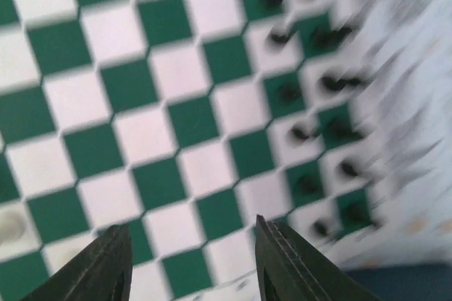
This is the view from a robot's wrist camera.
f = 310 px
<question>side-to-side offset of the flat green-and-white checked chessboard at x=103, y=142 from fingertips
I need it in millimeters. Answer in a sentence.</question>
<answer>Relative to the jaws, the side-to-side position of the flat green-and-white checked chessboard at x=103, y=142 is 69 millimeters left.</answer>
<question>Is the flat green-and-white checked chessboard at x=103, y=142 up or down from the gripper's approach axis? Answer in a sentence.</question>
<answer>In the gripper frame, pointing straight at the flat green-and-white checked chessboard at x=103, y=142 requires the gripper to move down.</answer>
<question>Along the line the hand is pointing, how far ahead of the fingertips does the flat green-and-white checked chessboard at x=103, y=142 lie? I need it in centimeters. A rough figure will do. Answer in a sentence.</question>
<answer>The gripper's remaining advance to be level with the flat green-and-white checked chessboard at x=103, y=142 is 12 centimeters.</answer>
